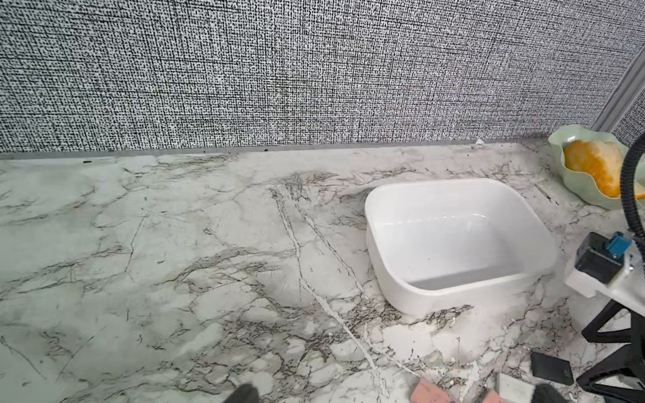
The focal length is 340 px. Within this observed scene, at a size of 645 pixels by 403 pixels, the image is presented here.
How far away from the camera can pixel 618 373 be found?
10.09 inches

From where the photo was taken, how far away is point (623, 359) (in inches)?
9.79

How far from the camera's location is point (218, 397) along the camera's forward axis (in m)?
0.32

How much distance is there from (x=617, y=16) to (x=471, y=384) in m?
0.71

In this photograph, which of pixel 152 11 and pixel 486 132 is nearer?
pixel 152 11

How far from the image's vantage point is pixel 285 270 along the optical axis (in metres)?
0.41

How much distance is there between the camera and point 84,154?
53.7cm

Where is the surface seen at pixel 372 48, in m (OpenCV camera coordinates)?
(0.083, -0.226, 0.530)

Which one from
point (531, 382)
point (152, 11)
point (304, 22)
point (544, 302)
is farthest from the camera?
point (304, 22)

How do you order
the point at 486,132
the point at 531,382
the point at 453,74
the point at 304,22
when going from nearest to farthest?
the point at 531,382
the point at 304,22
the point at 453,74
the point at 486,132

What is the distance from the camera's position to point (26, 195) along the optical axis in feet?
1.51

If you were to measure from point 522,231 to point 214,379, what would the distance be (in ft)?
1.36

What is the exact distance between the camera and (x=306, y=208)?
47.6 cm

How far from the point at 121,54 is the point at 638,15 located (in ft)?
2.95

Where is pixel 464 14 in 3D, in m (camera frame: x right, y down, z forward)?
(0.233, -0.286, 0.519)

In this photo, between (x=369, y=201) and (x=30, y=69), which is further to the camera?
(x=30, y=69)

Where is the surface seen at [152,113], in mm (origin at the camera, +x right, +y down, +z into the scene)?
(-229, -115, 534)

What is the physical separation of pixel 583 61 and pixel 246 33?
25.69 inches

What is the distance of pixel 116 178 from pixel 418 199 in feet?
1.27

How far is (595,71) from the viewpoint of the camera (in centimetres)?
63.7

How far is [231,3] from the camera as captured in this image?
1.533 ft

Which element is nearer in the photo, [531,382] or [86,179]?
[531,382]

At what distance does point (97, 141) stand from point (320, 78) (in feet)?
1.06
